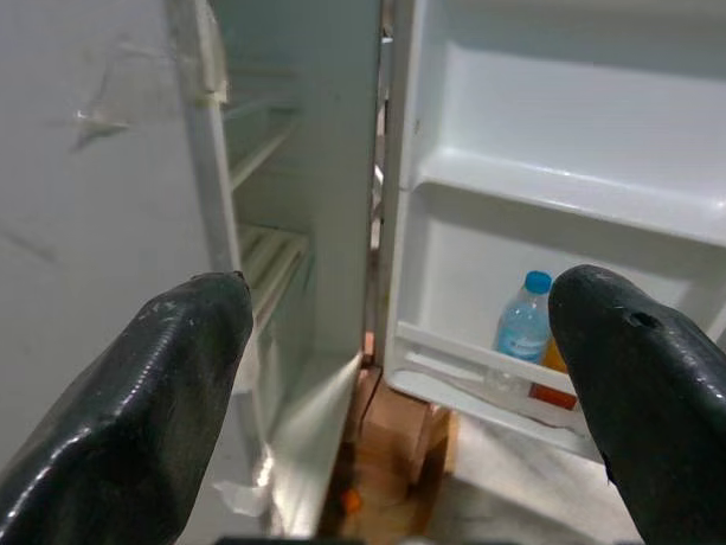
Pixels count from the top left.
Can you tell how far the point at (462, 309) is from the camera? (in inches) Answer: approximately 24.9 in
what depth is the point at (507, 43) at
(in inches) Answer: approximately 17.8 in
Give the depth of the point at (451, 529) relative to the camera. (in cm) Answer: approximately 80.0 cm
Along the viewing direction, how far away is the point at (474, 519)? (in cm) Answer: approximately 81.0 cm
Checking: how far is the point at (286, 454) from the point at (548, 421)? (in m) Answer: approximately 0.346 m
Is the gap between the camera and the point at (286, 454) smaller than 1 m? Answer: yes
